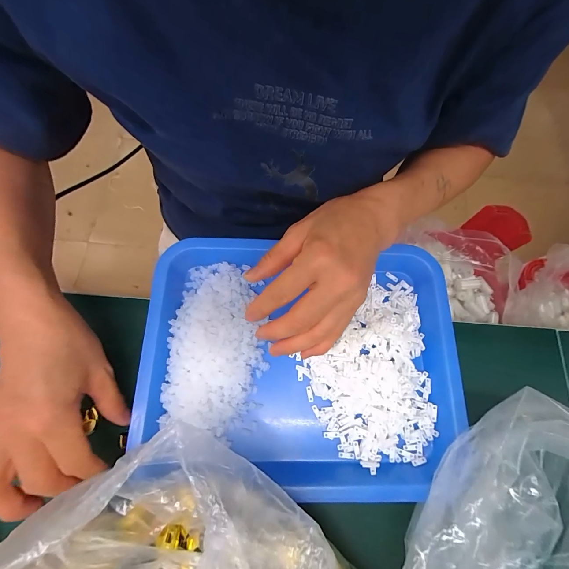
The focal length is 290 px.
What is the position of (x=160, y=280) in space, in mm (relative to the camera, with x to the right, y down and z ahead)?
(-117, -3, 275)

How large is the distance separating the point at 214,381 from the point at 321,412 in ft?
0.332

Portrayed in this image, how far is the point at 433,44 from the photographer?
17.8 centimetres

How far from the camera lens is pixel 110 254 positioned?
3.528ft

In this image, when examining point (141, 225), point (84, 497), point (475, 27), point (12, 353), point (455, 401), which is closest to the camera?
point (84, 497)

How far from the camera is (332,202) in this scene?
222 mm

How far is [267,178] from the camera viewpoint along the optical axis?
238 mm

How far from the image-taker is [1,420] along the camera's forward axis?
19.8cm

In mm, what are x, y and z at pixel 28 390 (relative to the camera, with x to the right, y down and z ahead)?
(-171, 71, 197)

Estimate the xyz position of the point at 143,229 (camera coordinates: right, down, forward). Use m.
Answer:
(-0.563, -0.220, 1.171)

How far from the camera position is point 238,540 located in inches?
5.73

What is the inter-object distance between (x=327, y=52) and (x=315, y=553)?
0.948ft

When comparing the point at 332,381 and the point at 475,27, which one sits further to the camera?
the point at 332,381

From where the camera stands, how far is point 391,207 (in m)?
0.233

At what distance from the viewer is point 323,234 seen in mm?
196

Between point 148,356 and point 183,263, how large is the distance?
9.5 cm

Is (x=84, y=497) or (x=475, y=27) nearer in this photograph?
(x=84, y=497)

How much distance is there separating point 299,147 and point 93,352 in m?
0.228

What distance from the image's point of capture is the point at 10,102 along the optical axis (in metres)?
0.213

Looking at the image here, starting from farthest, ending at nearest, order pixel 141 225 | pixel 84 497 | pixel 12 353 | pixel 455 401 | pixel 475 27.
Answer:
1. pixel 141 225
2. pixel 455 401
3. pixel 12 353
4. pixel 475 27
5. pixel 84 497

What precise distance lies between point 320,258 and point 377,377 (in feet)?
0.446

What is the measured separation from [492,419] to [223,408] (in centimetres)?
22.2
